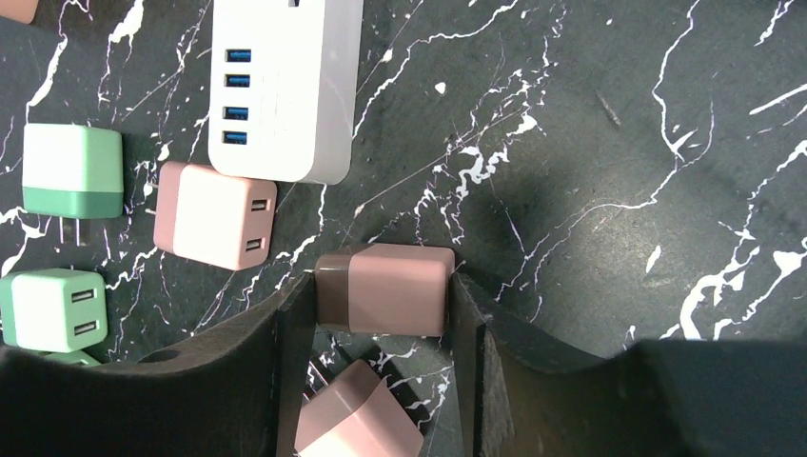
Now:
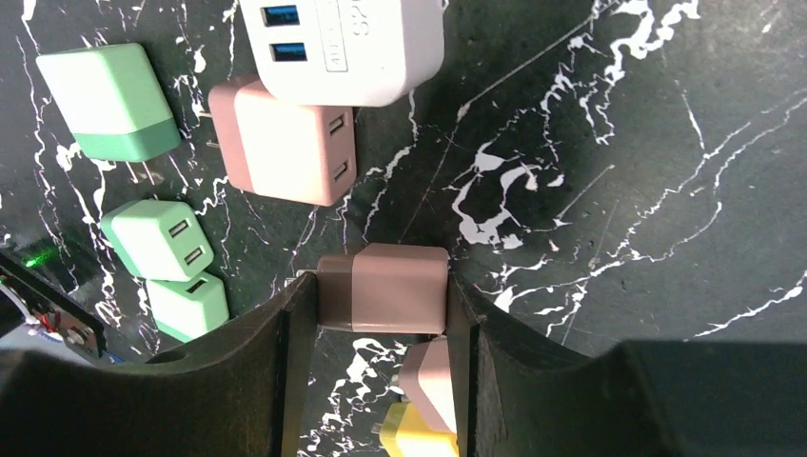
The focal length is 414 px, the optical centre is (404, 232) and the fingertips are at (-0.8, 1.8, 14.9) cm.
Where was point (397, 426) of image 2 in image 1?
out of view
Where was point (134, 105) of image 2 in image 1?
[94, 170]
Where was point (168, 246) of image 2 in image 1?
[64, 310]
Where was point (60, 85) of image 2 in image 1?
[35, 145]
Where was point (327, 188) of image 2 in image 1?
[240, 254]
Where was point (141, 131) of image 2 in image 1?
[89, 193]
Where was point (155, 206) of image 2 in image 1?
[67, 271]
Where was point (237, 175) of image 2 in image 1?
[162, 236]
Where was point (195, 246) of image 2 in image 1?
[91, 318]
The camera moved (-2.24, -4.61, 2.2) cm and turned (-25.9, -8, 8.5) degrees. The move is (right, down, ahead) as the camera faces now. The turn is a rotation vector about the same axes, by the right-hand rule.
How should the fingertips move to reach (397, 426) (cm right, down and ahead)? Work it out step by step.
Match in image 1: out of view, so can't triangulate
Depth: about 23.1 cm
Right of the camera = (x - centre x) * depth / focal length = (397 - 404) * 23.1 / 414 = -0.4 cm
Down from the camera = (y - centre y) * depth / focal length = (426 - 232) * 23.1 / 414 = 10.8 cm
From the fingertips = (right, down, depth) - fingertips = (-0.4, 10.8, 23.1) - (-0.8, 1.8, 14.9) = (0.4, 9.0, 8.2) cm
Between the fingers? no
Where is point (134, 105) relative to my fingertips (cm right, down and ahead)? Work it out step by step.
Match in image 1: (94, 170)
Lens distortion: small
Corrected for the turn = (94, 170) rotated by (25.9, 8, -8.5) degrees = (118, 17)
Parallax in y = 17 - 105 = -88 px
Pixels from centre = 17 - 232 = -215 px
Depth = (focal length * move down - pixels from centre * move ahead) / parallax = (414 * (-4.61) - (-215) * 2.2) / (-88) = (-1908.54 - (-473)) / (-88) = -1435.54 / (-88) = 16.3 cm
Right of the camera = (x - centre x) * depth / focal length = (134 - 404) * 16.3 / 414 = -10.6 cm
Down from the camera = (y - centre y) * depth / focal length = (105 - 232) * 16.3 / 414 = -5.0 cm
From the fingertips = (right, down, depth) - fingertips = (-10.6, -5.0, 16.3) - (-0.8, 1.8, 14.9) = (-9.8, -6.8, 1.4) cm
Between the fingers? no
